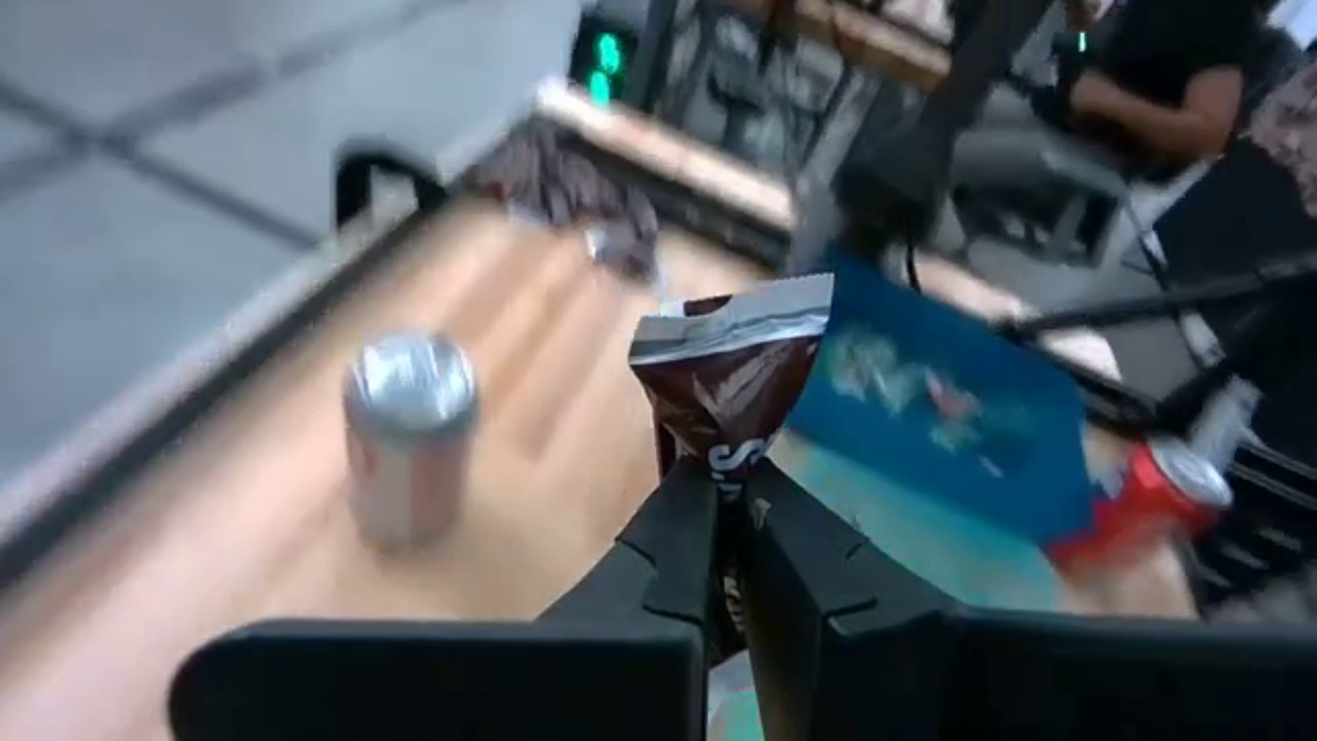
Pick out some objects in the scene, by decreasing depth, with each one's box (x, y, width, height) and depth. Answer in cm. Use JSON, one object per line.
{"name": "blue box", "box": [788, 251, 307, 292], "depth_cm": 59.9}
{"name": "red soda can", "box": [1047, 438, 186, 134], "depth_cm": 45.1}
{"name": "silver soda can", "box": [344, 333, 133, 215], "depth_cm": 31.2}

